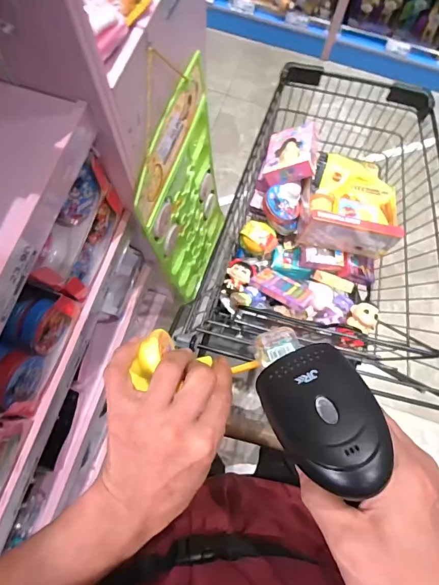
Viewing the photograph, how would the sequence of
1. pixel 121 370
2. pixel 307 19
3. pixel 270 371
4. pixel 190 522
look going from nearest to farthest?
pixel 270 371
pixel 121 370
pixel 190 522
pixel 307 19

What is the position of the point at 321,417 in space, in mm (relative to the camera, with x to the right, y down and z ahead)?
(59, 73, 223)

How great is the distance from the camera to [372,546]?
21.1cm

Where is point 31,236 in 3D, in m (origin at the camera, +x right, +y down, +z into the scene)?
(-0.217, -0.064, 0.443)

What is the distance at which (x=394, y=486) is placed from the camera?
216mm

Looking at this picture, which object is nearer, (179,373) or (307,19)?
(179,373)

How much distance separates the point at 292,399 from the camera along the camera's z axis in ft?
0.788

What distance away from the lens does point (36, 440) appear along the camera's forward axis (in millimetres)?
641

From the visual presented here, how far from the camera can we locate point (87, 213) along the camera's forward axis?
0.620 metres

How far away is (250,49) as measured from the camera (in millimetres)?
1576

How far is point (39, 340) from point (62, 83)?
37.0cm

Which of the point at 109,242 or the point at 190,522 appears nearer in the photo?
the point at 190,522

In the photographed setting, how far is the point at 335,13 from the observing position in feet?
5.122

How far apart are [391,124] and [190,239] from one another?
56.4 centimetres

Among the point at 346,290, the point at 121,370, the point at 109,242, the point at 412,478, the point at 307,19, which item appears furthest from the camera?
the point at 307,19

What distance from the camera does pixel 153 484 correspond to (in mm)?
263

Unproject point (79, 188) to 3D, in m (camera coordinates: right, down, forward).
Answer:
(-0.214, -0.158, 0.587)

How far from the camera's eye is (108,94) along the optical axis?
471 millimetres

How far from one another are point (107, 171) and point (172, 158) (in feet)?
0.481

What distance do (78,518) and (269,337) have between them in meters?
0.192

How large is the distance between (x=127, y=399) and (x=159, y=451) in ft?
0.143

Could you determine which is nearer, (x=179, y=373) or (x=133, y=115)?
(x=179, y=373)

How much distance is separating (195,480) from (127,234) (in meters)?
0.579
